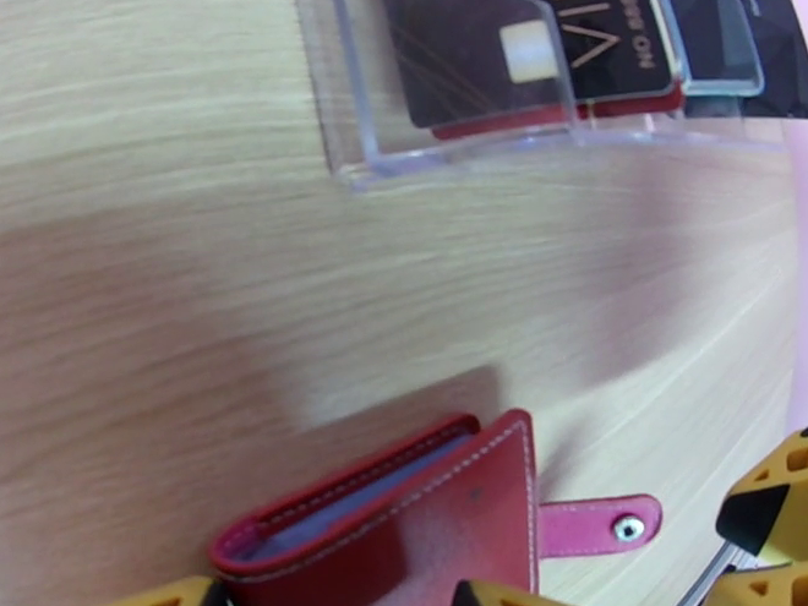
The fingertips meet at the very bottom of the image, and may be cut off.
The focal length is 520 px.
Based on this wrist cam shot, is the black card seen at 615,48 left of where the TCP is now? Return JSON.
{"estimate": false}
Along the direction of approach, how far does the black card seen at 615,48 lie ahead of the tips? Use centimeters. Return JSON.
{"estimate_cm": 2.2}
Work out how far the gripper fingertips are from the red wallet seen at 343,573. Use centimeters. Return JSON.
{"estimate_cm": 0.6}
